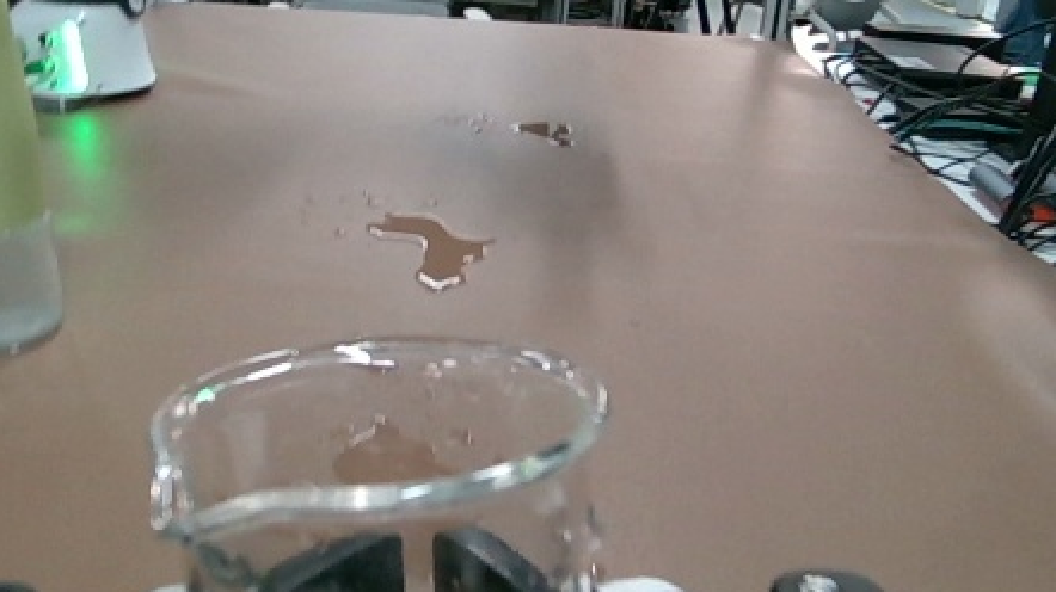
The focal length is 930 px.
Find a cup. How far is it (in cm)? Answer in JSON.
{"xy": [373, 502], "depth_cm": 9.7}
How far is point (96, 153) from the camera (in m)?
0.95
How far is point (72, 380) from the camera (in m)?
0.57
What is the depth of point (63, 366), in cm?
58.3
